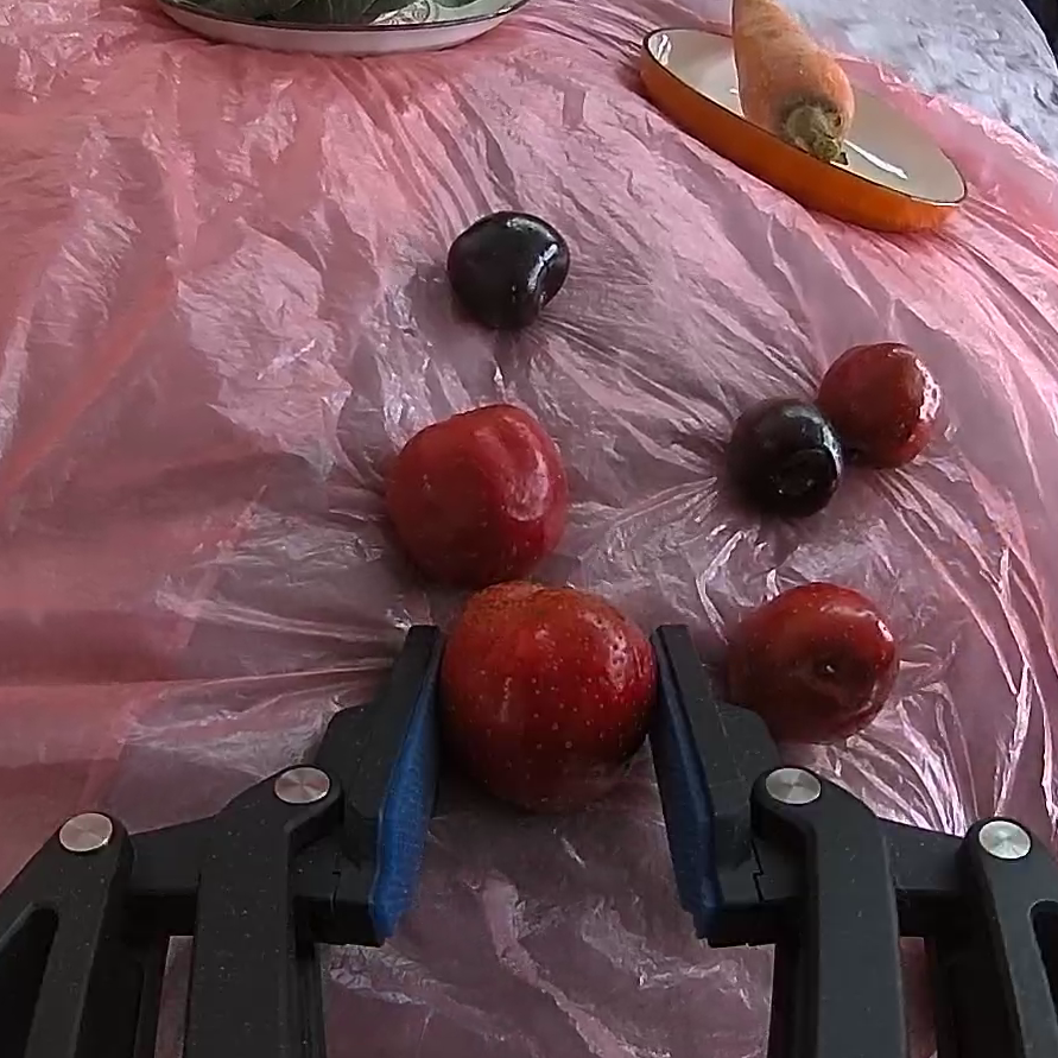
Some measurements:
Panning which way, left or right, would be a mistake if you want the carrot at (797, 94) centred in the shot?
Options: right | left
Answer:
left
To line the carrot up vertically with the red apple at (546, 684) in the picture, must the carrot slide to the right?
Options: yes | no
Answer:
no
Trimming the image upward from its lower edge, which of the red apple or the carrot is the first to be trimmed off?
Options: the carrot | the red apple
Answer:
the red apple
